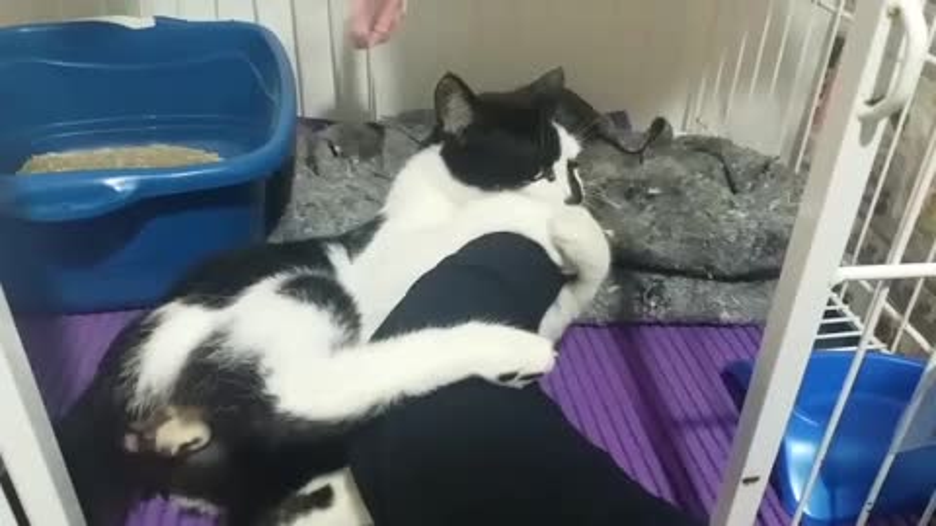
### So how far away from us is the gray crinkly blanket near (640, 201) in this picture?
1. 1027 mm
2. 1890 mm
1. 1027 mm

